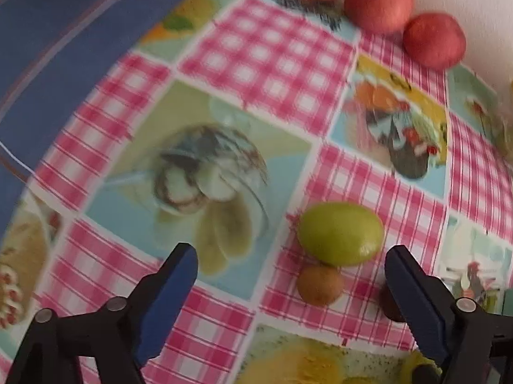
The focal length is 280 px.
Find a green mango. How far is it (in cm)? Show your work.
Location: (344, 234)
Opposite edges: (340, 202), (340, 266)
Size in the image = 266 − 202 = 64 px
Actual size ≈ 3.6 cm
Distance from the camera = focal length × actual size / size in the image = 280 × 3.6 / 64 = 15.8 cm
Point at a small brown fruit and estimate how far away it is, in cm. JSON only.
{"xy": [319, 282], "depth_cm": 14.7}
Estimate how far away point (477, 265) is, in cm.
20.9
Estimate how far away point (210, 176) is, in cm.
17.3
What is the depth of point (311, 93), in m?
0.22
